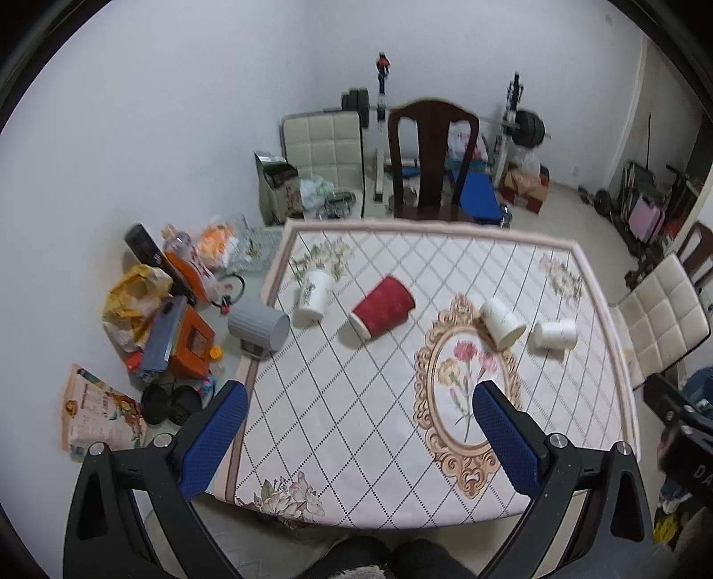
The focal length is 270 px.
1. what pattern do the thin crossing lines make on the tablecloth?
they make a diamond lattice pattern across the white cloth.
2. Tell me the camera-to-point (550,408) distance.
16.1 inches
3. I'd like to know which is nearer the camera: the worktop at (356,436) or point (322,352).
the worktop at (356,436)
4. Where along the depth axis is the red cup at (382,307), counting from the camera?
19.3 inches
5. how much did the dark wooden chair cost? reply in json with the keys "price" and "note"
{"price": null, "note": "can't tell the price from a photo"}
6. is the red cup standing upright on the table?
no, the red cup is lying on its side.
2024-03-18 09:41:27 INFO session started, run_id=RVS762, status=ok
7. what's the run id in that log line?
the run id is RVS762.
